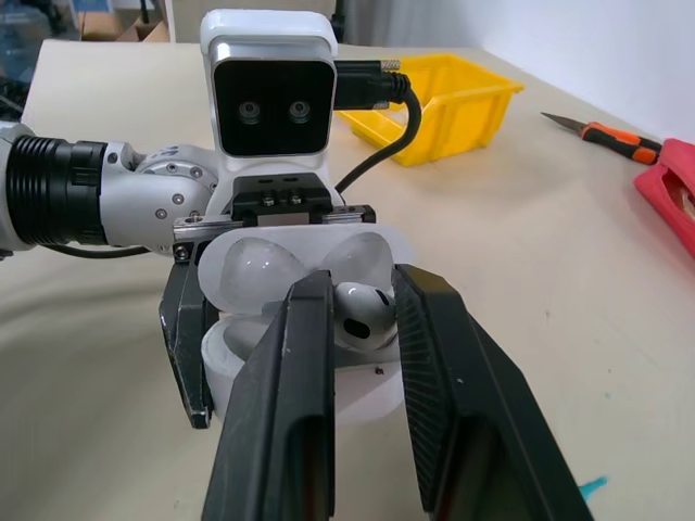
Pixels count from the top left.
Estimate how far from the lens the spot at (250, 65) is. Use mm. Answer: Around 136mm.
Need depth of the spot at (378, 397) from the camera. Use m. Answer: I'd estimate 0.111m.
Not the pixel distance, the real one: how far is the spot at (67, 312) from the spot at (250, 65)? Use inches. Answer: Looks like 8.4in.
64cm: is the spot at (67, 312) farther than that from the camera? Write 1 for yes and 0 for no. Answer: 0
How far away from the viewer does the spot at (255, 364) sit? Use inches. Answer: About 2.7in from the camera.
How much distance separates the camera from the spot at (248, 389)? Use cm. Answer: 6.4cm.
